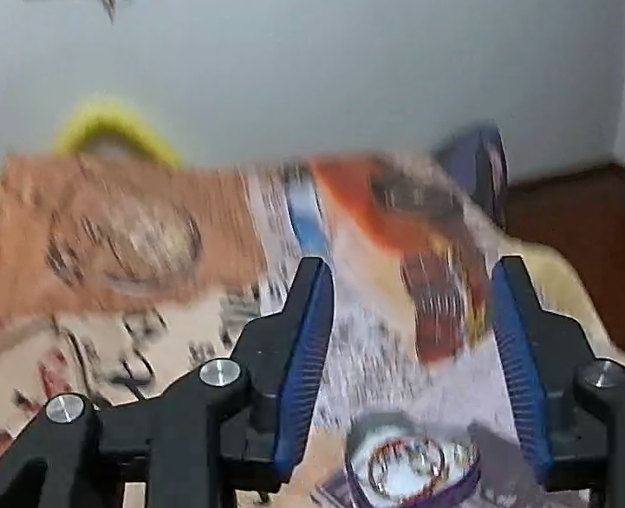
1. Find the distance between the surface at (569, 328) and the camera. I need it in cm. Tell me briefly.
In camera coordinates, the surface at (569, 328) has a depth of 9.2 cm.
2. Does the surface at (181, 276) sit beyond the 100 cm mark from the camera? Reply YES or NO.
NO
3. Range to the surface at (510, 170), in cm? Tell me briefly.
Measured from the camera, the surface at (510, 170) is 195.5 cm away.
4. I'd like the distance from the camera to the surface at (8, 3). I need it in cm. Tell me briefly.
From the lens, the surface at (8, 3) is about 114.6 cm away.
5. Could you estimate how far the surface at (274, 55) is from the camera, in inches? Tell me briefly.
Along the camera's viewing axis, the surface at (274, 55) is 57.0 in out.
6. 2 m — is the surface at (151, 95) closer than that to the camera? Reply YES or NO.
YES
